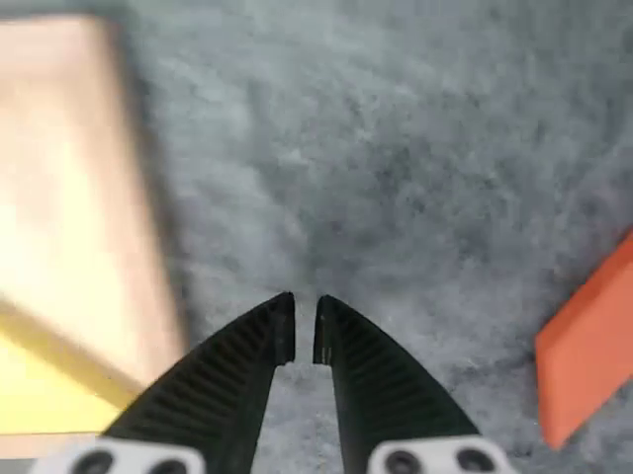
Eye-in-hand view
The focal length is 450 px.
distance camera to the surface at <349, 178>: 12.4 centimeters
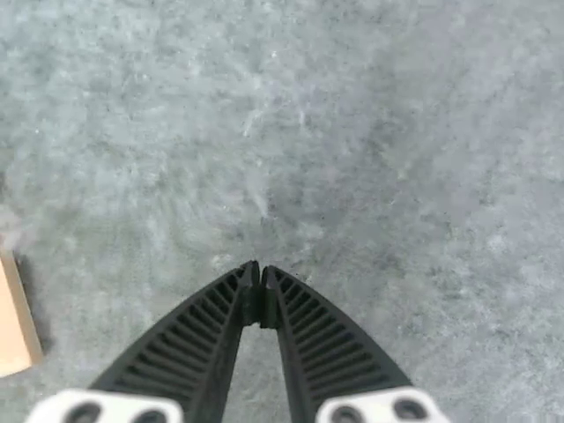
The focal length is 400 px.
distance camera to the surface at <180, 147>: 17.2 centimeters
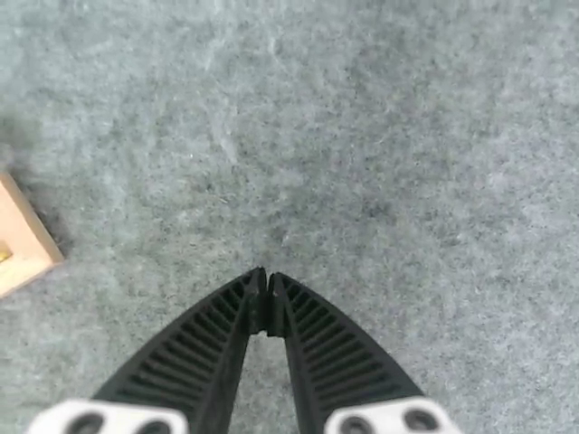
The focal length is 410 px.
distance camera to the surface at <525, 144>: 17.1 centimeters
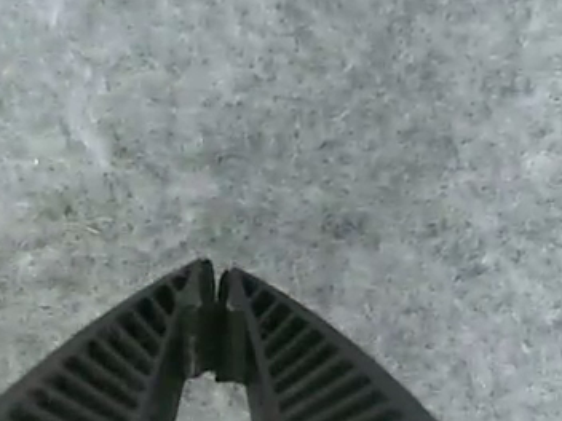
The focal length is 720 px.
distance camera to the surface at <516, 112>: 18.7 centimeters
